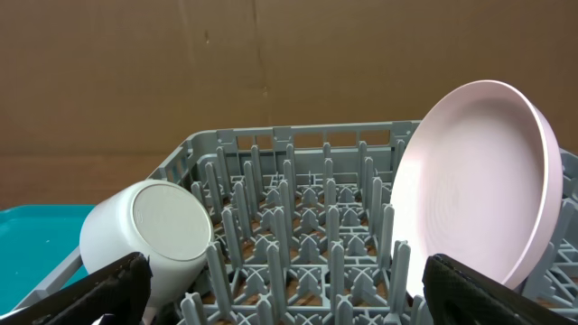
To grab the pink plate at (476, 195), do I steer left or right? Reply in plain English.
right
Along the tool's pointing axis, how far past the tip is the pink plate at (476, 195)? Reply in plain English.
Still 13.5 centimetres.
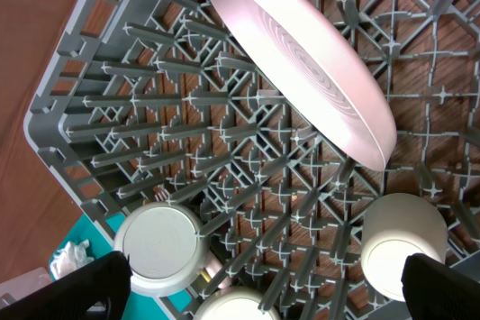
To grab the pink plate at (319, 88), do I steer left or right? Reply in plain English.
right
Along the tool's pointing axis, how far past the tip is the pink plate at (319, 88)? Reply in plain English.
Still 23.7 centimetres.
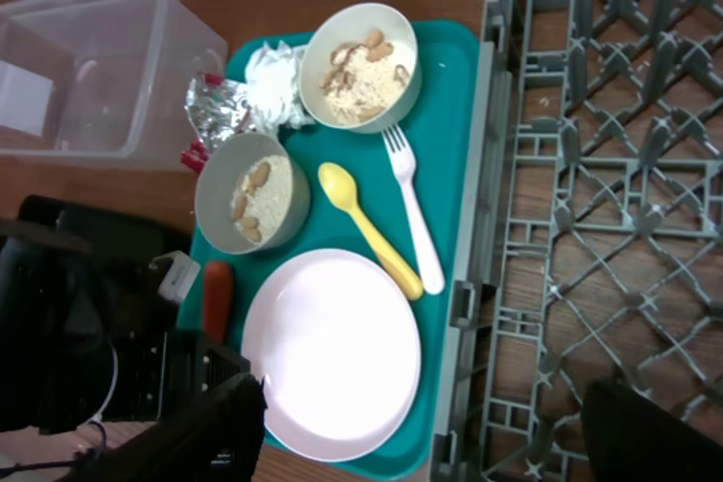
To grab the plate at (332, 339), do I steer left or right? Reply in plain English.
left
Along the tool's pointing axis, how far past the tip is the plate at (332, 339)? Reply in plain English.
Still 25.7 centimetres.
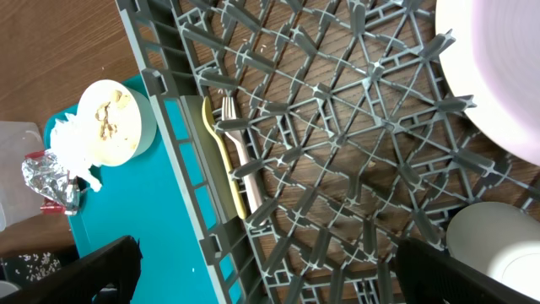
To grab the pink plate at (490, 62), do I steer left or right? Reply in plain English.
right
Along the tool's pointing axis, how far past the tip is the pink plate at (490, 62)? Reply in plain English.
Still 18.7 centimetres.
